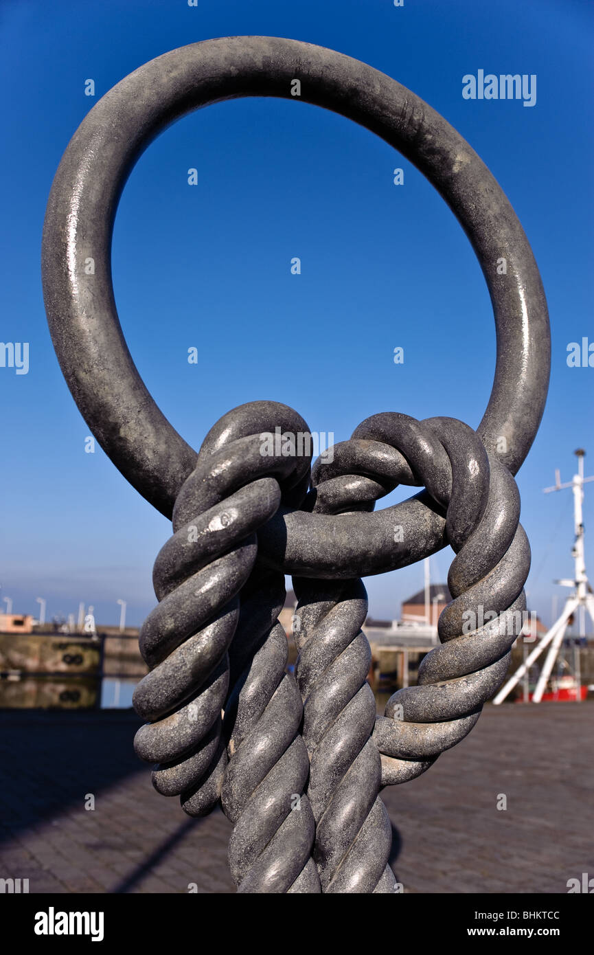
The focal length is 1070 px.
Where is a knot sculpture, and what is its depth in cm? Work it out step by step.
Location: (300, 506)
Opposite edges: (259, 36), (340, 890)
Apparent size = √((340 − 259)² + (890 − 36)²) = 858 px
Real size ≈ 165.0 cm
Distance from the camera = focal length × real size / apparent size = 1070 × 165.0 / 858 = 205.8 cm
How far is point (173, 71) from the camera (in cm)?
205.2
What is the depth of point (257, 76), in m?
2.15
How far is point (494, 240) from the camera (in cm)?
232.5
